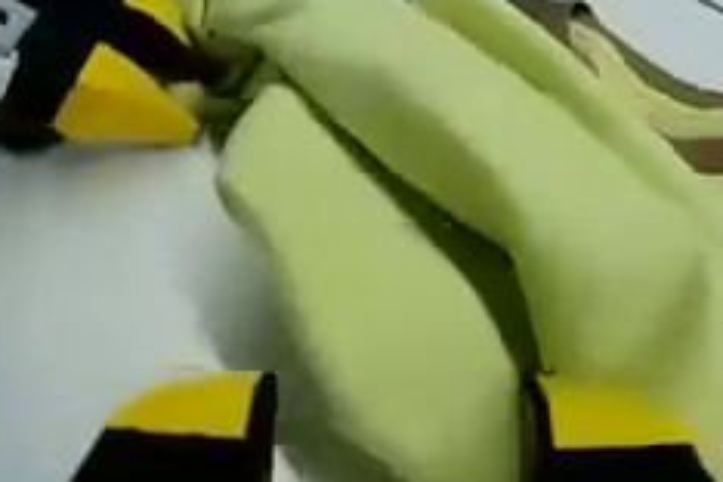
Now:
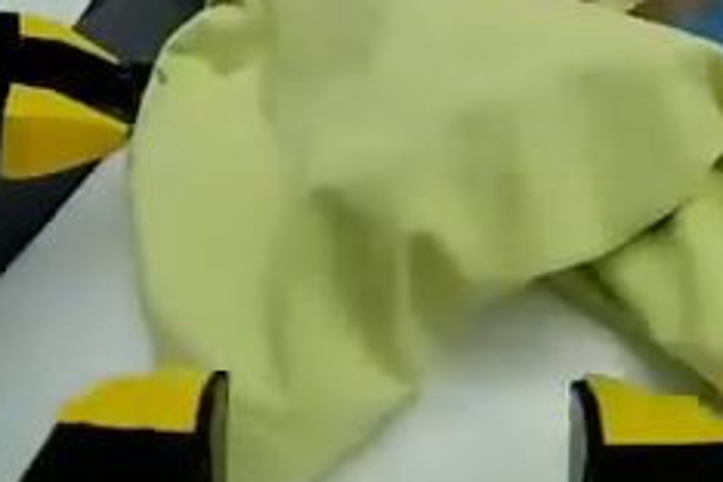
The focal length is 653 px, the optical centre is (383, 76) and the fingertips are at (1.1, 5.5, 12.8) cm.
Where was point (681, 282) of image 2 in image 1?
out of view
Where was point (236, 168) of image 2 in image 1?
[303, 179]
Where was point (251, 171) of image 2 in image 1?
[318, 186]
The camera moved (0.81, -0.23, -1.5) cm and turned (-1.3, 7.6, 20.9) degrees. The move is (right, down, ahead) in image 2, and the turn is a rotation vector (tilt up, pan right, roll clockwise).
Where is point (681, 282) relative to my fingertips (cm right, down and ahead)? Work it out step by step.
Match in image 1: out of view, so can't triangulate
Depth by eye ≈ 13.6 cm
Right of the camera ≈ 7.0 cm
Down from the camera ≈ 4.8 cm
From the fingertips = (right, down, depth) - fingertips = (7.0, 4.8, 13.6) - (1.1, 5.5, 12.8) = (5.9, -0.7, 0.8) cm
Between the fingers? no
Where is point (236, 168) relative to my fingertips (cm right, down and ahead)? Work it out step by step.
Match in image 1: (303, 179)
Lens distortion: too large to triangulate
Depth by eye ≈ 20.1 cm
Right of the camera = (x - centre x) * depth / focal length = (236 - 383) * 20.1 / 653 = -4.5 cm
Down from the camera = (y - centre y) * depth / focal length = (168 - 76) * 20.1 / 653 = 2.8 cm
From the fingertips = (right, down, depth) - fingertips = (-4.5, 2.8, 20.1) - (1.1, 5.5, 12.8) = (-5.6, -2.7, 7.3) cm
Between the fingers? no
